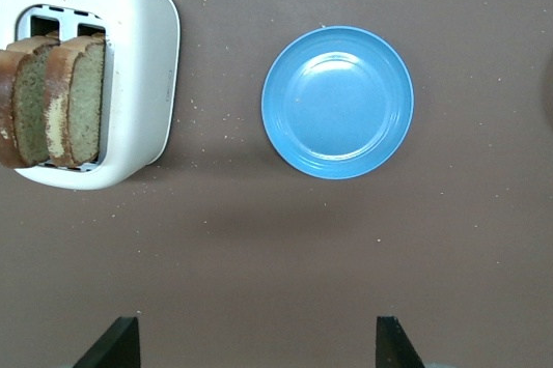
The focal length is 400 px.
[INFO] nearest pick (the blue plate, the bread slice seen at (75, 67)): The bread slice
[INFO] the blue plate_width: 198mm
